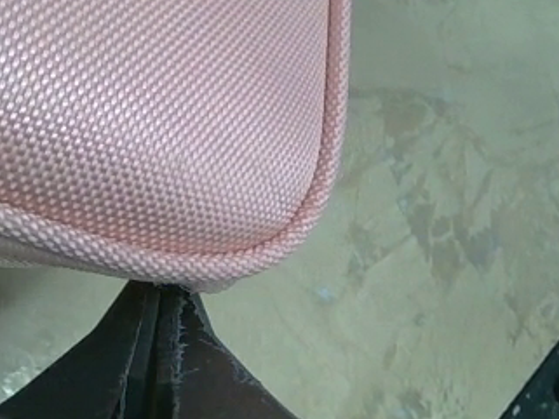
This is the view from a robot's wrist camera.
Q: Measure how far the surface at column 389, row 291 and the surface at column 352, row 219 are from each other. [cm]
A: roughly 3.8 centimeters
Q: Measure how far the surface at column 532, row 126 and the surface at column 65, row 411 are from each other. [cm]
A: roughly 42.8 centimeters
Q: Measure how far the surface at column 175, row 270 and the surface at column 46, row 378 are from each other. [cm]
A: roughly 2.9 centimeters
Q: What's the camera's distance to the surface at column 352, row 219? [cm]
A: roughly 30.0 centimeters
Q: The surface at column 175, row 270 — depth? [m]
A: roughly 0.110 meters
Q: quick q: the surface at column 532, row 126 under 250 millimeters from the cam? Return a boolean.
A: false
